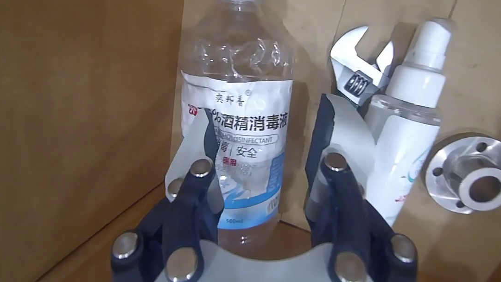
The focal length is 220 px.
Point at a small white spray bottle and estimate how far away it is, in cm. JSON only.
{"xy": [402, 119], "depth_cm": 11.4}
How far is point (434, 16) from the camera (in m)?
0.126
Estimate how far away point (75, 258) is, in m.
0.122
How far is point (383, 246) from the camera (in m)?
0.067
